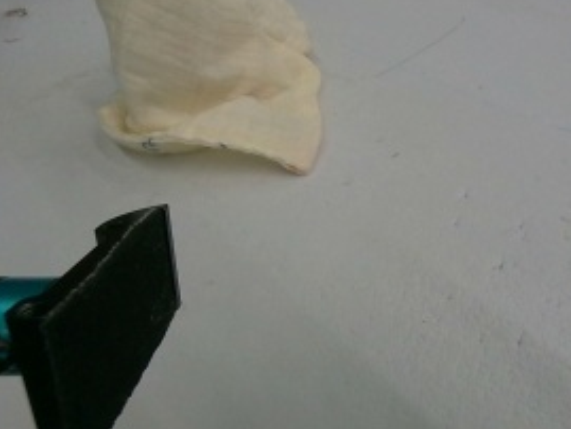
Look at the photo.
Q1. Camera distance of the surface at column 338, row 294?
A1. Approx. 6.9 in

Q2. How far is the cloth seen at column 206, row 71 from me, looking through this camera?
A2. Approx. 9.4 in

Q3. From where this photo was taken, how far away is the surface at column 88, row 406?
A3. Approx. 2.7 in

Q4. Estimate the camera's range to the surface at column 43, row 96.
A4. Approx. 11.8 in

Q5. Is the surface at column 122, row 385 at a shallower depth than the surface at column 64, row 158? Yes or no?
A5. Yes

